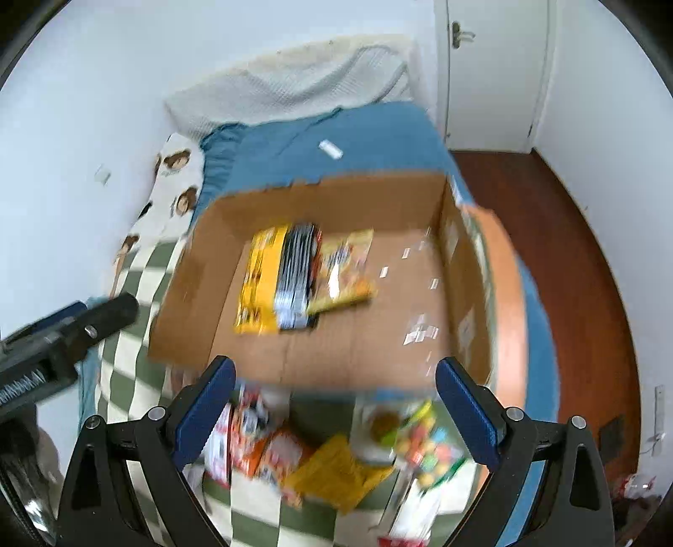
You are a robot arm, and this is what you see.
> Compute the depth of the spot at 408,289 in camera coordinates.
roughly 12.5 inches
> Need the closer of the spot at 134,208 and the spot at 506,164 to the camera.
the spot at 134,208
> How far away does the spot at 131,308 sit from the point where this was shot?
roughly 4.2 inches
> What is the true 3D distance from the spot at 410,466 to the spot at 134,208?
roughly 56.5 inches
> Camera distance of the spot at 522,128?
roughly 50.3 inches
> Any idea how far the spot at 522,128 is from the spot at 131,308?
roughly 87.7 inches
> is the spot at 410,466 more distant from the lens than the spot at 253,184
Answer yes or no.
no
